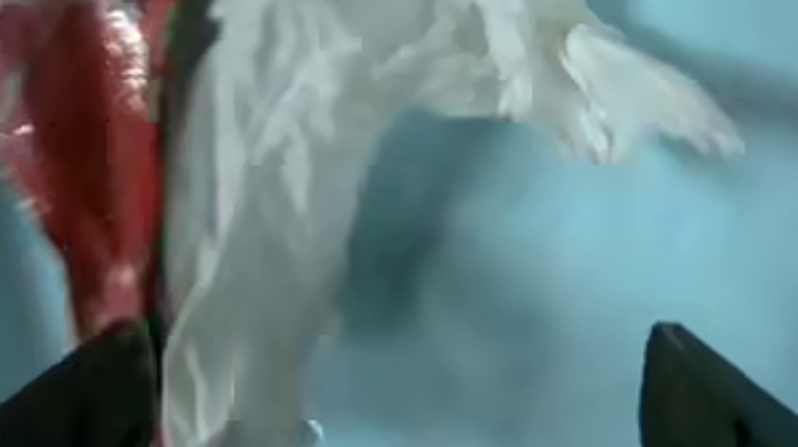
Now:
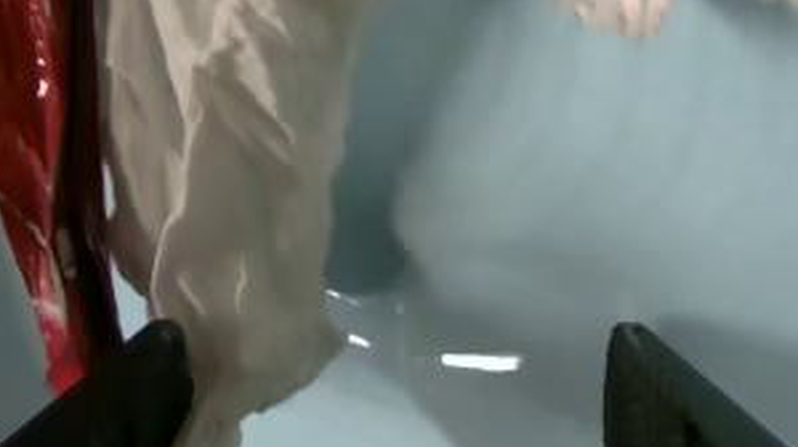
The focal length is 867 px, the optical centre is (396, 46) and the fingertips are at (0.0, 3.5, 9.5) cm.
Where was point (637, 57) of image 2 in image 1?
[602, 190]
